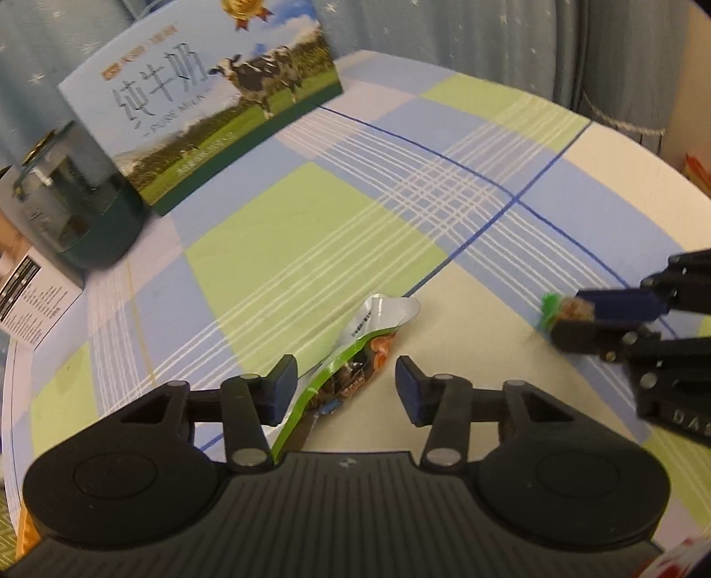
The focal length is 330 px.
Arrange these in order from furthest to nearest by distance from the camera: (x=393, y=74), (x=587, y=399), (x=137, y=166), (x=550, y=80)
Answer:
1. (x=550, y=80)
2. (x=393, y=74)
3. (x=137, y=166)
4. (x=587, y=399)

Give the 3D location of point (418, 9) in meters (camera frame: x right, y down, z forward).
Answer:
(0.150, -0.572, 0.509)

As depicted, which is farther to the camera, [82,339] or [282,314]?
[82,339]

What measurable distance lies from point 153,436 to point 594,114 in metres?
1.398

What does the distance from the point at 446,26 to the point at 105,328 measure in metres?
0.950

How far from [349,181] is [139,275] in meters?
0.228

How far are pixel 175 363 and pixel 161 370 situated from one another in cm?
1.4

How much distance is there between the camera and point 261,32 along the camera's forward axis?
0.270 m

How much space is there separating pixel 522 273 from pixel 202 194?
319mm

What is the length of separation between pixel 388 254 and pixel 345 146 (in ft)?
0.464

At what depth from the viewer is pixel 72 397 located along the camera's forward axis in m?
0.228

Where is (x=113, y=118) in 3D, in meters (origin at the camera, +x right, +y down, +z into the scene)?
(-0.231, -0.162, 0.238)

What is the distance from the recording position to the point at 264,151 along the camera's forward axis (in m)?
0.342

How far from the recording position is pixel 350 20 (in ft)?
1.555

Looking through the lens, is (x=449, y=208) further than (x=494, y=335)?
Yes

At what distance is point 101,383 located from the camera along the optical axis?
0.229 m

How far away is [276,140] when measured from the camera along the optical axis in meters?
0.349

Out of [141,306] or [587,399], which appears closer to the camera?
[587,399]

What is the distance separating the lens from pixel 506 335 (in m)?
0.172

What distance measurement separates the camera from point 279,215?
0.896 feet

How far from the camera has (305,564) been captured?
3.5 centimetres

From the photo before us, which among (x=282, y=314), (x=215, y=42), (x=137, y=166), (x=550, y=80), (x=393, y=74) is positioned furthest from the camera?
(x=550, y=80)

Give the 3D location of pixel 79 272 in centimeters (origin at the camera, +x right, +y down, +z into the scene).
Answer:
(-34.2, -1.3, 32.2)
